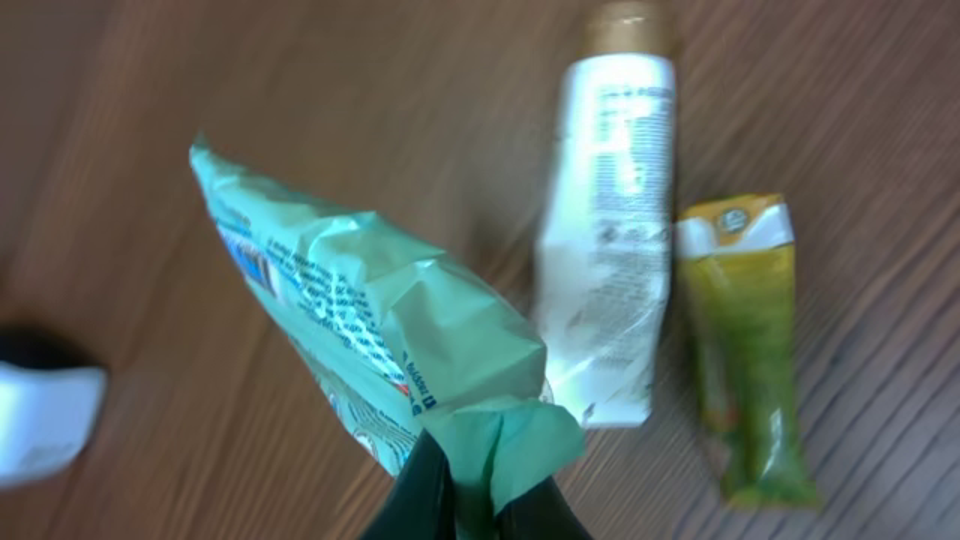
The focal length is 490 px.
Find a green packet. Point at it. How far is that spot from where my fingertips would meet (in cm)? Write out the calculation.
Where the fingertips would meet: at (474, 446), depth ≈ 9.5 cm
Green packet: at (735, 233), depth ≈ 20.4 cm
Ahead = object depth − fingertip depth = 20.4 − 9.5 = 10.9 cm
Right of the fingertips ≈ 11.0 cm
Down from the fingertips ≈ -4.9 cm
Distance = √(ahead² + right² + down²) = √(10.9² + 11.0² + (-4.9)²) = 16.2 cm
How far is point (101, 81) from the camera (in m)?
0.399
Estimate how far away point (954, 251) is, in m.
0.227
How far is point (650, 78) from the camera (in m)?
0.233
